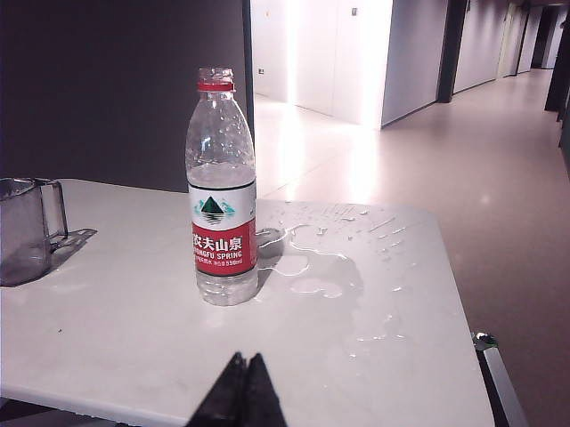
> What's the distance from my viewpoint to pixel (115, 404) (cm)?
30cm
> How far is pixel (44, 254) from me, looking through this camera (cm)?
46cm
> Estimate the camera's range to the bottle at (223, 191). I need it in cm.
36cm
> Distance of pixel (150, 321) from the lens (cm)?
39cm
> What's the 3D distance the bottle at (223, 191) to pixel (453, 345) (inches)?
10in
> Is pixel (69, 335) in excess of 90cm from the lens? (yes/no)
No
